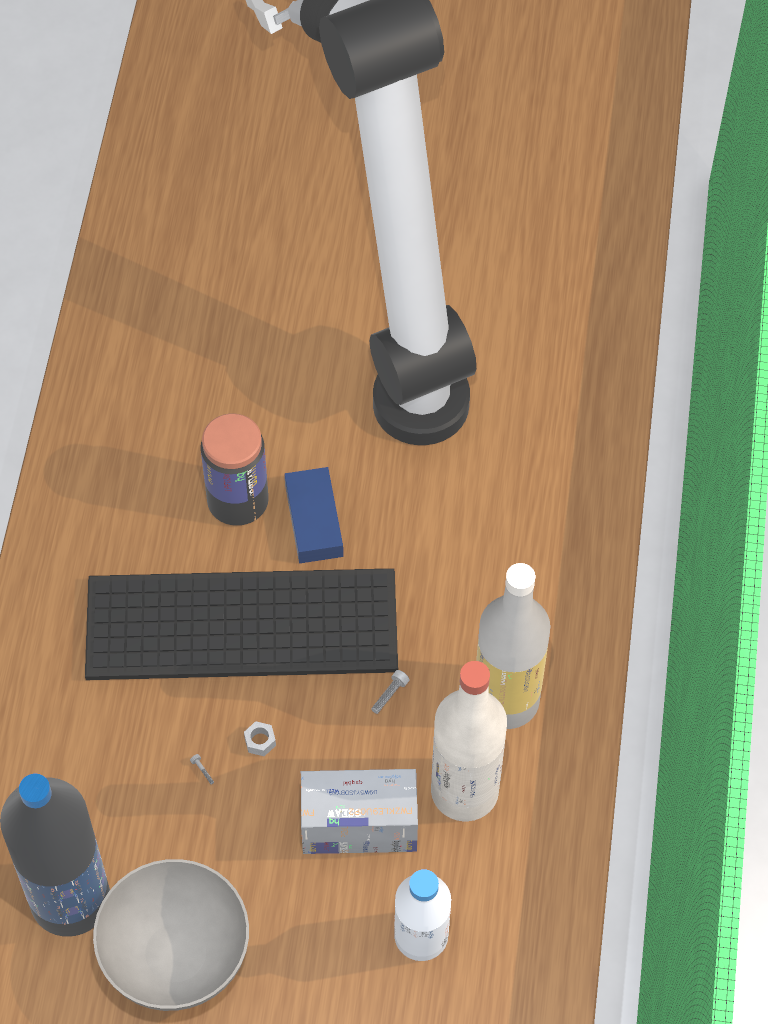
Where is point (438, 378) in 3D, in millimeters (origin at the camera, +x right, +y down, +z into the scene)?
(64, -156, 2747)

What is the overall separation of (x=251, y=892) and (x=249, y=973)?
9.1 centimetres

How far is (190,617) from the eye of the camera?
2711 millimetres

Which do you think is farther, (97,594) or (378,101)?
(97,594)

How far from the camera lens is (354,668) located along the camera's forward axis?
2685 millimetres

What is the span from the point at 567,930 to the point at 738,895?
262 mm

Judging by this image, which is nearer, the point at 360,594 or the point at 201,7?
the point at 360,594

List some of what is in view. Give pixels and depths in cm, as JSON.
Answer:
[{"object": "nut", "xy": [260, 730], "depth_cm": 265.1}, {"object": "bottle", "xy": [515, 646], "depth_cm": 249.1}]

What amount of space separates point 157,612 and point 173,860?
12.97 inches

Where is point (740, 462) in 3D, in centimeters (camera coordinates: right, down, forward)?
(41.4, -5.8, 272.9)

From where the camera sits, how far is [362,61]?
7.886 feet

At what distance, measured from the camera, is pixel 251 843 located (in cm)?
259.4

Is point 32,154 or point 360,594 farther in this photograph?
point 32,154

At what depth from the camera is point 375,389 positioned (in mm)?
2844

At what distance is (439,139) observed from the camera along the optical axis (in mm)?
3074

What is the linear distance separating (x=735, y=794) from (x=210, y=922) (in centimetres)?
58.5

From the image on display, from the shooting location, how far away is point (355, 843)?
2.564 meters

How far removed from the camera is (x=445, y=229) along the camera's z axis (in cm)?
300.3
